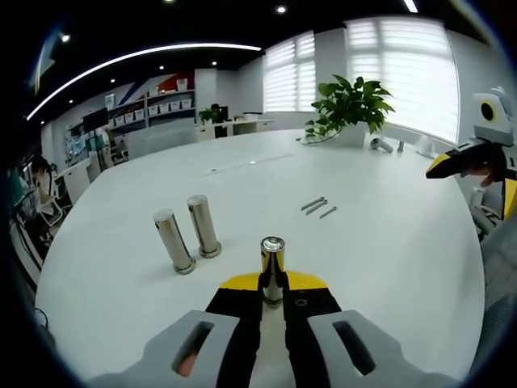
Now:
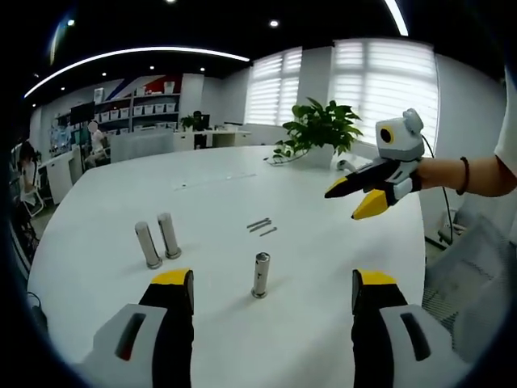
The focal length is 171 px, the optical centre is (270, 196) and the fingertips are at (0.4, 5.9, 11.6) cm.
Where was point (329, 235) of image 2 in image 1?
[392, 213]
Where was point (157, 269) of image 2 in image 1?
[191, 273]
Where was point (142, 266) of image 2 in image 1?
[169, 270]
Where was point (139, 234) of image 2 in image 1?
[160, 226]
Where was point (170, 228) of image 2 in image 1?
[206, 215]
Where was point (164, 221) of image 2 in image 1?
[197, 205]
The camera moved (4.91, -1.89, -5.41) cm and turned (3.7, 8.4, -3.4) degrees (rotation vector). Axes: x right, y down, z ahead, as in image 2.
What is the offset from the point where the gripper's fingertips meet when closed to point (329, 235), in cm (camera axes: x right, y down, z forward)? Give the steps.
In image 1: (392, 213)
Lens distortion: too large to triangulate
Estimated depth ≈ 30.5 cm
Right of the camera ≈ 11.1 cm
Down from the camera ≈ 7.4 cm
Offset = (right, down, depth) - fingertips = (11.1, 7.4, 30.5) - (0.4, 5.9, 11.6) = (10.7, 1.5, 18.9) cm
Is that point where the fingertips would close? no
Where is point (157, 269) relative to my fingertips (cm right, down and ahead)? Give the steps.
In image 1: (191, 273)
Lens distortion: too large to triangulate
Estimated depth ≈ 18.0 cm
Right of the camera ≈ -15.3 cm
Down from the camera ≈ 9.9 cm
Offset = (right, down, depth) - fingertips = (-15.3, 9.9, 18.0) - (0.4, 5.9, 11.6) = (-15.7, 4.0, 6.4) cm
Is that point where the fingertips would close? no
